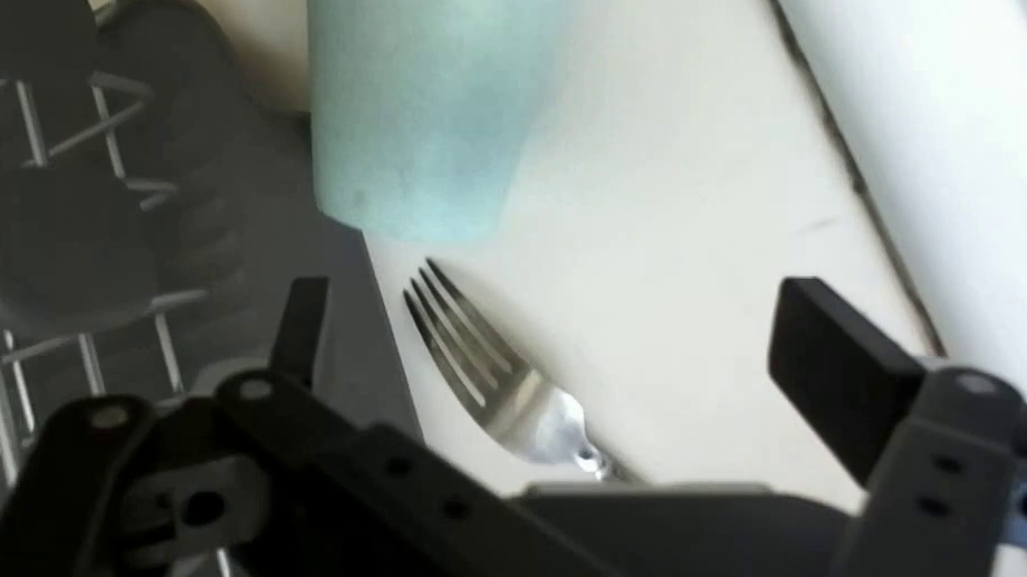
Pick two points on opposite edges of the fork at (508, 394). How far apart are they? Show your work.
Physical size ≈ 2.5 cm
Endpoints: (480, 424), (535, 368)
Apparent size = √((535 - 480)² + (424 - 368)²) = 78 px
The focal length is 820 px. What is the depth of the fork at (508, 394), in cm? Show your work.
Distance = focal length · physical size / apparent size = 820 · 2.5 / 78 = 26.3 cm
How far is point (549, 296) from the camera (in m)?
0.251
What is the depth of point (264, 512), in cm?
11.6
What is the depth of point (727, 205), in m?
0.227
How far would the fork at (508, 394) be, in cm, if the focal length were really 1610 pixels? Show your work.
Distance = focal length · physical size / apparent size = 1610 · 2.5 / 78 = 51.6 cm
